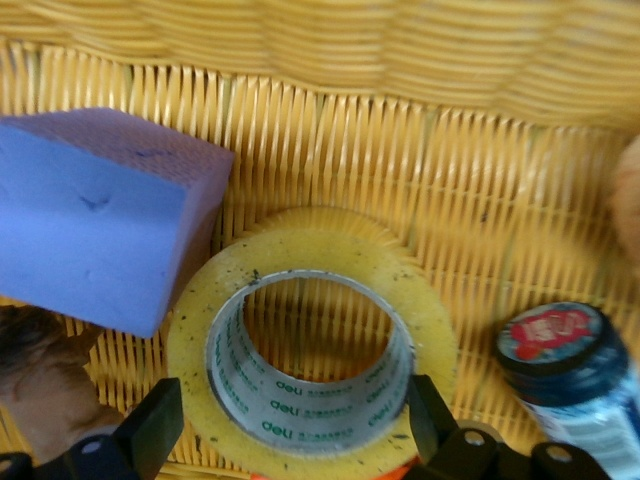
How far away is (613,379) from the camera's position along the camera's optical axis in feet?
0.458

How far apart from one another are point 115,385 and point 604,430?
22.8 cm

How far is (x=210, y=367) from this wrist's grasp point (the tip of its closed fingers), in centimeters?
3.6

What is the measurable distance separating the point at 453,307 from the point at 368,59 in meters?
0.114

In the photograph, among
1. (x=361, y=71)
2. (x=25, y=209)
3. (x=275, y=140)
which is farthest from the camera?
(x=275, y=140)

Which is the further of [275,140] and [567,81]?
[275,140]

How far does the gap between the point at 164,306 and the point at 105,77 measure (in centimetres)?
10.4

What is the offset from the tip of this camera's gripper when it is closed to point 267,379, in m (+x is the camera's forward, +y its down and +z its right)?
(0.029, 0.009, -0.017)

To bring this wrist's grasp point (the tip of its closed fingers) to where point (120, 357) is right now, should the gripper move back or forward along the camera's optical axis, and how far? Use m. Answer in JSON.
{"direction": "forward", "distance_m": 0.039}

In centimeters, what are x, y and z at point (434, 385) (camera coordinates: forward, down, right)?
(13.7, 5.1, 4.0)

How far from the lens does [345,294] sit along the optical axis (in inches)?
7.26

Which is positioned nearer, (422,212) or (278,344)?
(422,212)

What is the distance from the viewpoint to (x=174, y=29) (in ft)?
0.437

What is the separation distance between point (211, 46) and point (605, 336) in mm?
182

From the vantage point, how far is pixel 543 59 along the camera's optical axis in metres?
0.120

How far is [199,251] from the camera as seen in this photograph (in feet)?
0.529

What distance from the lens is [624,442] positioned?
143 millimetres

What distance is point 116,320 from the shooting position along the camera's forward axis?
0.422 ft

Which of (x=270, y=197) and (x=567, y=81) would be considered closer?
(x=567, y=81)

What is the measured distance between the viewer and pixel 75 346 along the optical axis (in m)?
0.174

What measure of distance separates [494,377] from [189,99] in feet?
0.621

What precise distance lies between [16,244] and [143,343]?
0.313 feet

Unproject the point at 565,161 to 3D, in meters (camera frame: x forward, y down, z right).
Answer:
(0.157, -0.033, 0.099)

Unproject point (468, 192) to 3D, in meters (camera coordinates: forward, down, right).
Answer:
(0.165, -0.021, 0.062)

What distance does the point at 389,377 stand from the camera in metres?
0.172

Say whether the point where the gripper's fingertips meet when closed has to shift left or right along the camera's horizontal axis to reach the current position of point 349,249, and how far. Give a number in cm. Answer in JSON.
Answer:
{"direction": "right", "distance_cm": 2.0}

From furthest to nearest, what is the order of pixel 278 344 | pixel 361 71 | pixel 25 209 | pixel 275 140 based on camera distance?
pixel 278 344, pixel 275 140, pixel 361 71, pixel 25 209
